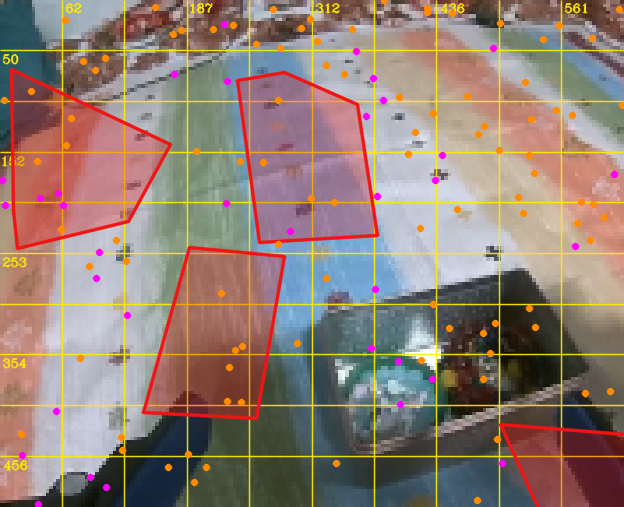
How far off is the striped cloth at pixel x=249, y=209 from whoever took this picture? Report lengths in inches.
16.8 inches.
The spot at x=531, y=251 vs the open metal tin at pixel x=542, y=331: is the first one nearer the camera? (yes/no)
No.
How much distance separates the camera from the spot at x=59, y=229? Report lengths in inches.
17.5 inches.
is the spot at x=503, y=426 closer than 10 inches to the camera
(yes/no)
Yes.
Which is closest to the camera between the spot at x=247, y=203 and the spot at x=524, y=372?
The spot at x=524, y=372.
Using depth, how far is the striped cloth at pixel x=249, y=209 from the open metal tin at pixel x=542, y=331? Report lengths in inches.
11.6 inches.
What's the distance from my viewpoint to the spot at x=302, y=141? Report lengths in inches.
19.6 inches.
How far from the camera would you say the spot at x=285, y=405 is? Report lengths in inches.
11.0 inches.
